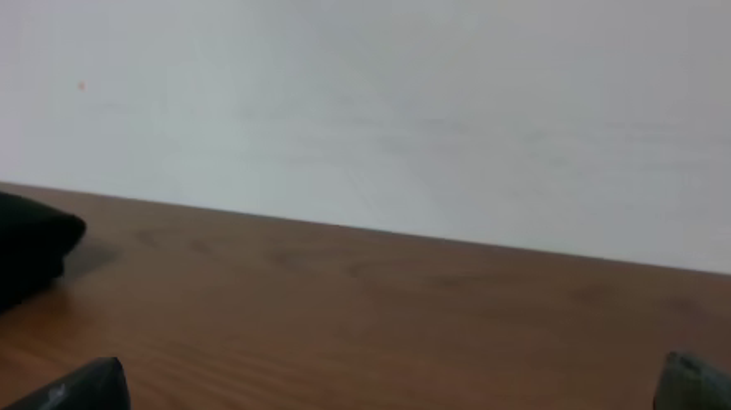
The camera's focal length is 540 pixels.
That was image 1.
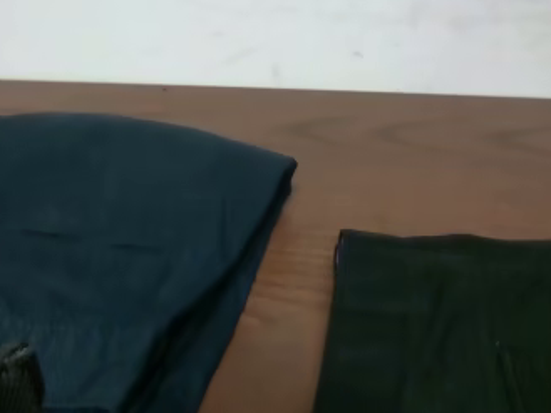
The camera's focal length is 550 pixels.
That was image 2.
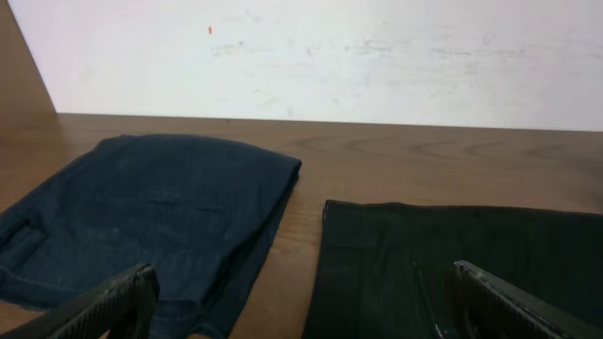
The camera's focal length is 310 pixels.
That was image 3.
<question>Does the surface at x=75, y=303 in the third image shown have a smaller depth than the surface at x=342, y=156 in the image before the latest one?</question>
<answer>Yes</answer>
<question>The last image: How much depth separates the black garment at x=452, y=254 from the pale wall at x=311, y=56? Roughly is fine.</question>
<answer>Approx. 9 inches</answer>
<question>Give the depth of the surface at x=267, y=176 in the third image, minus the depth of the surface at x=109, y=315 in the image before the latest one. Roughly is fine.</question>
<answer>3 inches</answer>
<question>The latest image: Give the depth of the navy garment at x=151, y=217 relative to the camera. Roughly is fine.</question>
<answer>Approx. 12 inches</answer>
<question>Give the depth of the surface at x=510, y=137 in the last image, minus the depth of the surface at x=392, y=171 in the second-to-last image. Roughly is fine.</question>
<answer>4 inches</answer>
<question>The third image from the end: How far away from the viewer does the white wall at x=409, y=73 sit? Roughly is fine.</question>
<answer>Approx. 23 inches</answer>
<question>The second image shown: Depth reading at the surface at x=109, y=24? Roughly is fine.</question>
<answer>Approx. 23 inches</answer>
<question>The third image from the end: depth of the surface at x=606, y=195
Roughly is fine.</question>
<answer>Approx. 22 inches</answer>
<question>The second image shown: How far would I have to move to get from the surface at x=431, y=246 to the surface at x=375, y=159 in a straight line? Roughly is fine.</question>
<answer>Approx. 5 inches</answer>
